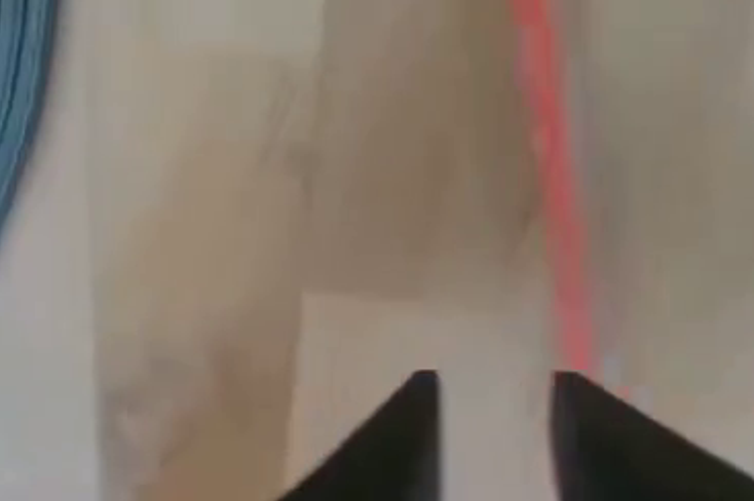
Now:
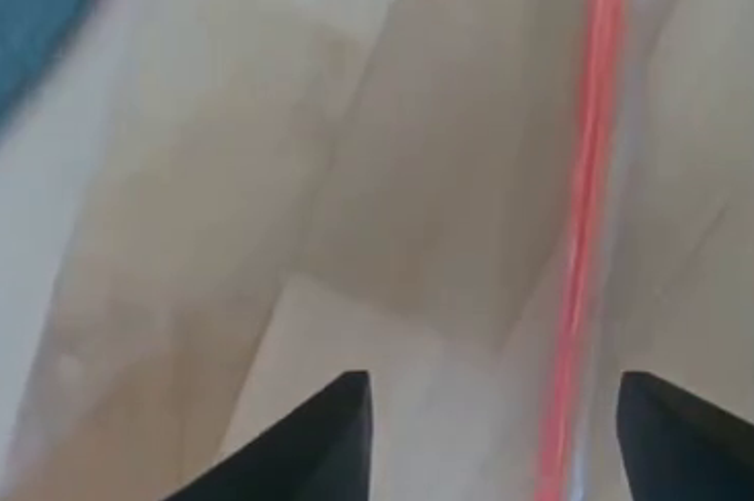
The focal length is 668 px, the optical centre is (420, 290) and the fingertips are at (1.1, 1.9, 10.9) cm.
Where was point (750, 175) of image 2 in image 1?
[703, 84]
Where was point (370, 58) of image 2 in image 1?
[319, 77]
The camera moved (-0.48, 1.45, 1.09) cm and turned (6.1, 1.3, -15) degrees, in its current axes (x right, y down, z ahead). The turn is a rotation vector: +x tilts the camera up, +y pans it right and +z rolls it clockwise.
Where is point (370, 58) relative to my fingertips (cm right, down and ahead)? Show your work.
In image 1: (319, 77)
Lens distortion: small
Without the rotation = (319, 77) rotated by (-6.1, -1.3, 15) degrees = (355, 132)
Parallax in y = 132 − 58 = 74 px
Pixels from centre = 132 − 290 = -158 px
Depth = (focal length × move down − pixels from centre × move ahead) ÷ parallax = (668 × 1.45 − (-158) × 1.09) ÷ 74 = (968.6 − (-172.22)) ÷ 74 = 1140.82 ÷ 74 = 15.4 cm
Right of the camera = (x − centre x) × depth ÷ focal length = (370 − 420) × 15.4 ÷ 668 = -1.2 cm
Down from the camera = (y − centre y) × depth ÷ focal length = (58 − 290) × 15.4 ÷ 668 = -5.3 cm
From the fingertips = (right, down, depth) − fingertips = (-1.2, -5.3, 15.4) − (1.1, 1.9, 10.9) = (-2.3, -7.2, 4.5) cm
Would closing now pinch that exact spot? no
